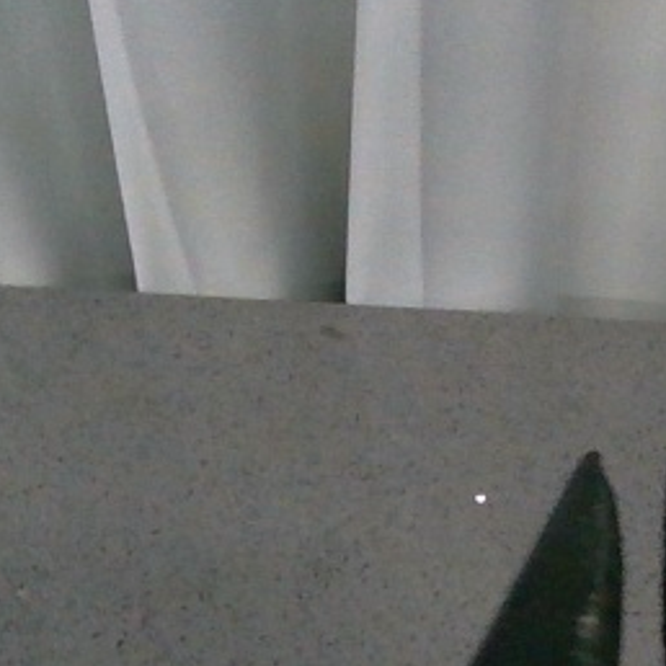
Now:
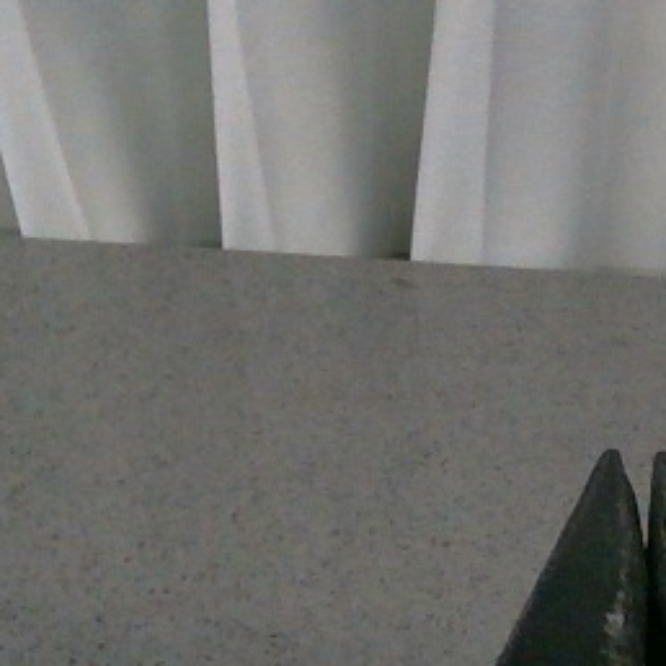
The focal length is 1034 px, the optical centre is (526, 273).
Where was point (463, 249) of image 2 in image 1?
[402, 291]
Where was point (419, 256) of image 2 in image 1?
[354, 299]
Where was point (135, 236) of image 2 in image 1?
[40, 280]
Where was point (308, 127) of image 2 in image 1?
[220, 164]
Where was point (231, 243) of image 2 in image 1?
[145, 287]
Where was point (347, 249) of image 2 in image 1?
[274, 292]
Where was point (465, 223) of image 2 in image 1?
[403, 262]
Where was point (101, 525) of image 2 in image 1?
out of view
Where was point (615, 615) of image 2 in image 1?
on the gripper
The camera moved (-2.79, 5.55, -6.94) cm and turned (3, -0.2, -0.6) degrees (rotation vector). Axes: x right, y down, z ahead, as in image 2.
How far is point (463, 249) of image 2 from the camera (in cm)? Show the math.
In image 1: (402, 291)
Lens distortion: small
With the camera's turn undone = (402, 291) rotated by (-3, 0.2, 0.6) degrees = (405, 344)
Parallax in y = 344 - 249 = 95 px
Pixels from centre = 344 - 273 = 71 px
Depth = (focal length · move down - pixels from centre · move ahead) / parallax = (1034 · 5.55 - 71 · (-6.94)) / 95 = (5738.7 - (-492.74)) / 95 = 6231.44 / 95 = 65.6 cm
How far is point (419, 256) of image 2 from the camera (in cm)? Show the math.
In image 1: (354, 299)
Lens distortion: small
With the camera's turn undone = (354, 299) rotated by (-3, 0.2, 0.6) degrees = (357, 351)
Parallax in y = 351 - 256 = 95 px
Pixels from centre = 351 - 273 = 78 px
Depth = (focal length · move down - pixels from centre · move ahead) / parallax = (1034 · 5.55 - 78 · (-6.94)) / 95 = (5738.7 - (-541.32)) / 95 = 6280.02 / 95 = 66.1 cm
